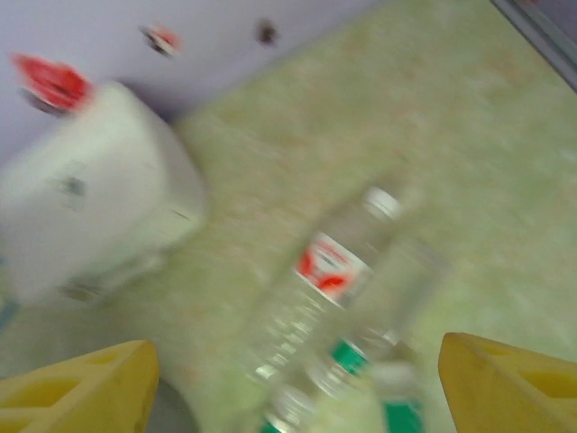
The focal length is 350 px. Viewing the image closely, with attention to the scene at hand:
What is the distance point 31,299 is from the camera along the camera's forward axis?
40.6 centimetres

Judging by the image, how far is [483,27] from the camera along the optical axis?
423mm

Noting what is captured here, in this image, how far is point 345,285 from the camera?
333mm

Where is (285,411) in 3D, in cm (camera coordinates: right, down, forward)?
(-0.5, 18.4, 33.0)

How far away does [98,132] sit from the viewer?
45.6 cm

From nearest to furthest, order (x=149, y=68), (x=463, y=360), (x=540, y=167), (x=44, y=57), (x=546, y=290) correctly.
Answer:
(x=463, y=360) < (x=546, y=290) < (x=540, y=167) < (x=44, y=57) < (x=149, y=68)

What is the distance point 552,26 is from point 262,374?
0.525 m

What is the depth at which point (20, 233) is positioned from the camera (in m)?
0.448

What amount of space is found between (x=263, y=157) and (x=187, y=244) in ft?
0.506

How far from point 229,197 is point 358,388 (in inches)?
10.83

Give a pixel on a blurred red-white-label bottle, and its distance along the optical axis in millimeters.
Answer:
[329, 266], 334 millimeters

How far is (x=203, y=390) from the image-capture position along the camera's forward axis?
0.402m

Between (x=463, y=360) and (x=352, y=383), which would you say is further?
(x=352, y=383)

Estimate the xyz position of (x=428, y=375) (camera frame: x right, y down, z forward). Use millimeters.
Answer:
(132, 152, 334)

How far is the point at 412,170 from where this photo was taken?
1.310ft

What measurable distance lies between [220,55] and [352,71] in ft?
0.645

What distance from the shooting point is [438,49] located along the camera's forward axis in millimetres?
434

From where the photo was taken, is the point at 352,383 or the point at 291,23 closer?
the point at 352,383
